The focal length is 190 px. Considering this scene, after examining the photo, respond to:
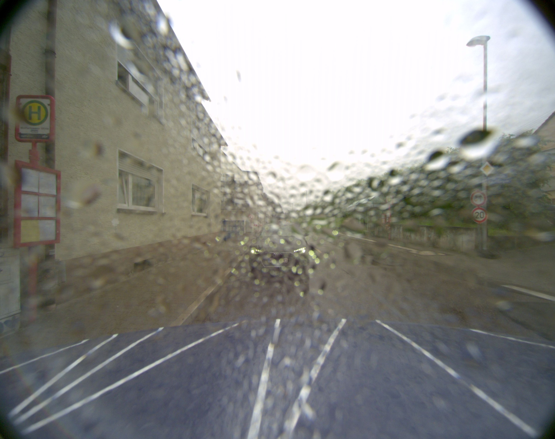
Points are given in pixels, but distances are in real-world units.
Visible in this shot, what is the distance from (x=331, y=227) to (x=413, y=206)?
38.2 ft

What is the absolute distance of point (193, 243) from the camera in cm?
848

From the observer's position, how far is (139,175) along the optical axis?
5.40m

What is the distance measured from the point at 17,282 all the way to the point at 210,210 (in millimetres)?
8311

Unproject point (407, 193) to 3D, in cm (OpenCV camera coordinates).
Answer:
(972, -211, 1466)

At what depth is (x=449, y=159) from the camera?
10607 millimetres

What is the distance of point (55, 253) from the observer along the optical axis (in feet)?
9.76

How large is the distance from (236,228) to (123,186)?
518 inches

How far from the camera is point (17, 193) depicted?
2415 millimetres

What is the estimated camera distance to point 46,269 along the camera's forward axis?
9.79ft

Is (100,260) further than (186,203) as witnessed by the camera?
No

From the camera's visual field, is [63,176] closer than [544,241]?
Yes

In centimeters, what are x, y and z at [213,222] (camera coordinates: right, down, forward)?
(-375, 7, 1128)

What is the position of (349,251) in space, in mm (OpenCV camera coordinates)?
(3774, 1566, 10413)

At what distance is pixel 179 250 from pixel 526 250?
13.2m

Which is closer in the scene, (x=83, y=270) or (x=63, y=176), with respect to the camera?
(x=63, y=176)

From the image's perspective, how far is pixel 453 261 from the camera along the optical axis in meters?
7.26

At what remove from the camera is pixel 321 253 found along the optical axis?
31.2ft

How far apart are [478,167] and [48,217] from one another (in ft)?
46.3

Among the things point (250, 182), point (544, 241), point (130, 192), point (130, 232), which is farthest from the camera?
point (250, 182)

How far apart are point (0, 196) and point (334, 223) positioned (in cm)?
2676

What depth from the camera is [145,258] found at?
212 inches

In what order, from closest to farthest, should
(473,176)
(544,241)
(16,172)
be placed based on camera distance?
1. (16,172)
2. (544,241)
3. (473,176)
